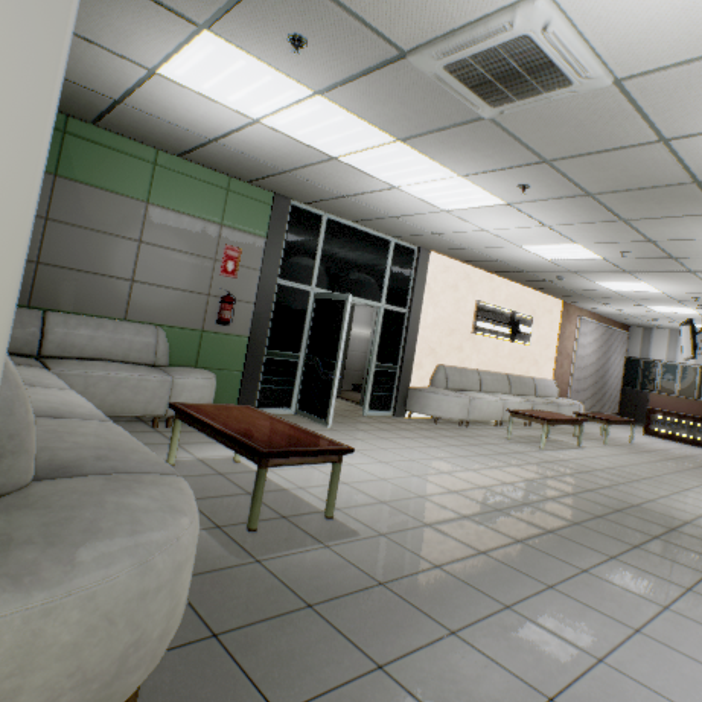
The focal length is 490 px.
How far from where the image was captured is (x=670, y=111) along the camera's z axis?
3.28 meters

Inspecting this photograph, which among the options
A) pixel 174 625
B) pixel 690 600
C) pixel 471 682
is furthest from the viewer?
pixel 690 600

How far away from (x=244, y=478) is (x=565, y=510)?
3.09m

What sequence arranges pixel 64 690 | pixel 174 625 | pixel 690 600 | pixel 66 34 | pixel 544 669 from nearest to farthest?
pixel 66 34 < pixel 64 690 < pixel 174 625 < pixel 544 669 < pixel 690 600

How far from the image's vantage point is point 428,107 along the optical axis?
150 inches

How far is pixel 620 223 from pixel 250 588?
19.1ft

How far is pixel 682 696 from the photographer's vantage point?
7.37 ft

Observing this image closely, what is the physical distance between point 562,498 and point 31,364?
18.2 feet

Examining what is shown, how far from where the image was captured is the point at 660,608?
307 cm

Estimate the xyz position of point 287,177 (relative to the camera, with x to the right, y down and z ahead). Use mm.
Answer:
(-836, -2308, 6272)

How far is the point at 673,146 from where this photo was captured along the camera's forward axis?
3.77m

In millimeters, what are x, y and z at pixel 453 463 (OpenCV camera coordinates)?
(1276, 1367, 6151)

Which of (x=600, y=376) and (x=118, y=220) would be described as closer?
(x=118, y=220)

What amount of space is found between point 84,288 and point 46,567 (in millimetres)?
5124

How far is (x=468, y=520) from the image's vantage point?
4.14 metres

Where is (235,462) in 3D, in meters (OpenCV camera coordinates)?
(-1.09, 1.03, 4.78)

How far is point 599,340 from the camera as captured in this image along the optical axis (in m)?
14.8

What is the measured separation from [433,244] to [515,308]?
3.95 m

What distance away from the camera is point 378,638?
7.68 feet

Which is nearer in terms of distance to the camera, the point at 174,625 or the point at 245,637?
the point at 174,625

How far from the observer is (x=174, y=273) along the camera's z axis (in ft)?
20.9

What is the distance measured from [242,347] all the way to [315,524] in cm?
405

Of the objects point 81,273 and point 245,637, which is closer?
point 245,637
